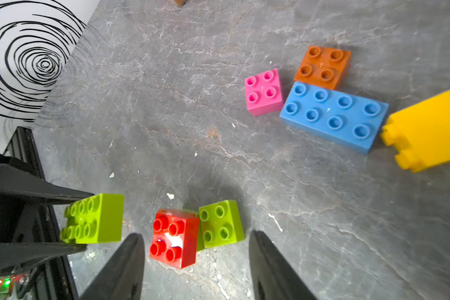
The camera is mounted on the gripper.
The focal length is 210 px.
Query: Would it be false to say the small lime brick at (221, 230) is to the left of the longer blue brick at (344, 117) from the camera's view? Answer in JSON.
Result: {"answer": "no"}
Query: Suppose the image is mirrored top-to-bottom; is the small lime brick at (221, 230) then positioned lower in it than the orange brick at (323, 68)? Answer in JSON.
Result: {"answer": "no"}
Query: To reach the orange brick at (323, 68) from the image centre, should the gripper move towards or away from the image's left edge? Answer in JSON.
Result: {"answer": "away from"}
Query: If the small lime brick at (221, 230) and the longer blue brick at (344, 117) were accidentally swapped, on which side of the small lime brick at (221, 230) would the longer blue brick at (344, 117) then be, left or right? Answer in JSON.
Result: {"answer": "left"}
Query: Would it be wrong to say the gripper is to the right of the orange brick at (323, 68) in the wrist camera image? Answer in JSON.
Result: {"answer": "yes"}
